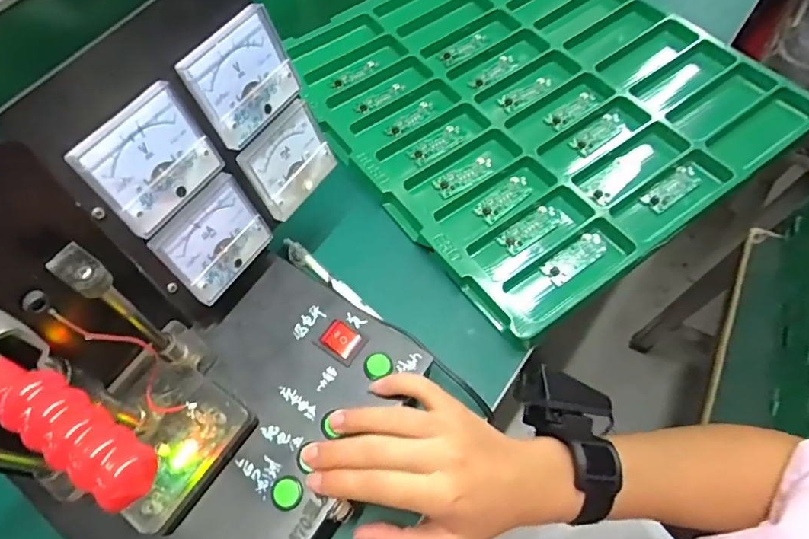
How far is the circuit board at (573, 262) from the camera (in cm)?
40.9
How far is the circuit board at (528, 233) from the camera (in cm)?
42.3
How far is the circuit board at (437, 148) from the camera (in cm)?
47.4
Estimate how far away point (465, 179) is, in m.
0.451
